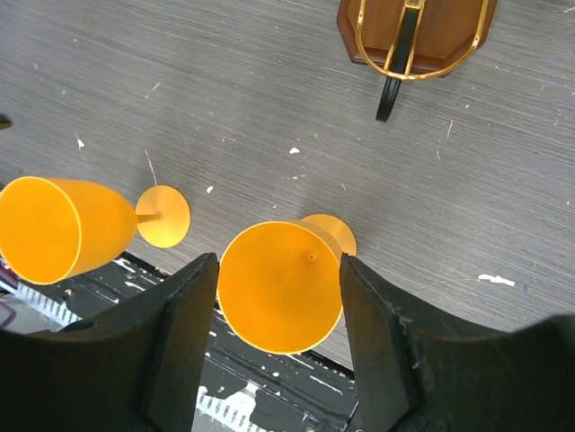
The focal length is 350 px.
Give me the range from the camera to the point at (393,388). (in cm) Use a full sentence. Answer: From the lens, the point at (393,388) is about 7.9 cm away.
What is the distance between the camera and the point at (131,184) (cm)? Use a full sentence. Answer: The distance from the camera to the point at (131,184) is 43.0 cm.
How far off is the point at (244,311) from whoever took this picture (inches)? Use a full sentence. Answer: From the lens, the point at (244,311) is about 9.4 in away.
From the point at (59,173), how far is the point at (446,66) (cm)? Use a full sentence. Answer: The distance from the point at (59,173) to the point at (446,66) is 46.9 cm.
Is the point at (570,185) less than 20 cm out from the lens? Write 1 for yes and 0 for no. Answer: 0
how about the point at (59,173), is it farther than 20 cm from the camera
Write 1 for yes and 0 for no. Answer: 1
